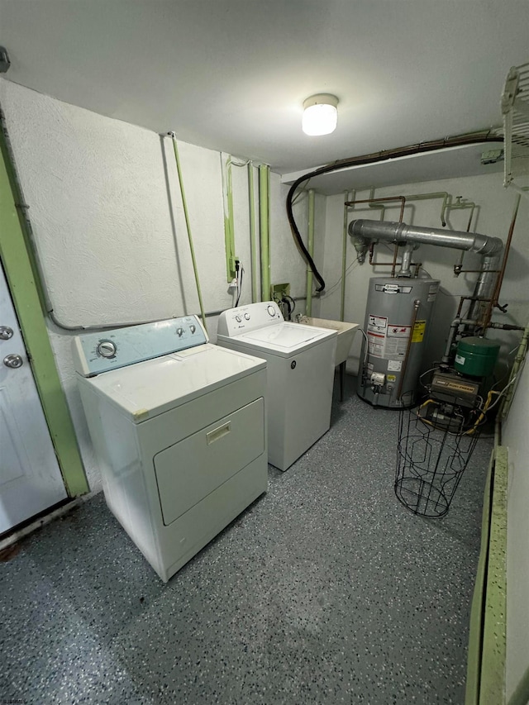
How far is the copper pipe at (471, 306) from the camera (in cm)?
244.4
